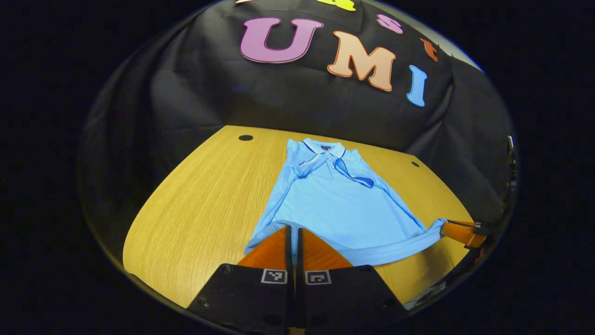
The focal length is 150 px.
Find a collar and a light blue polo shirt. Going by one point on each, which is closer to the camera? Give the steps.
Collar: at (314, 145), depth: about 50.8 cm
Light blue polo shirt: at (333, 199), depth: about 30.6 cm
Depths: 30.6 < 50.8
Answer: light blue polo shirt
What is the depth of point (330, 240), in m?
0.22
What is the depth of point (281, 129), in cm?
60.7
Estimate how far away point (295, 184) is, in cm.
32.8
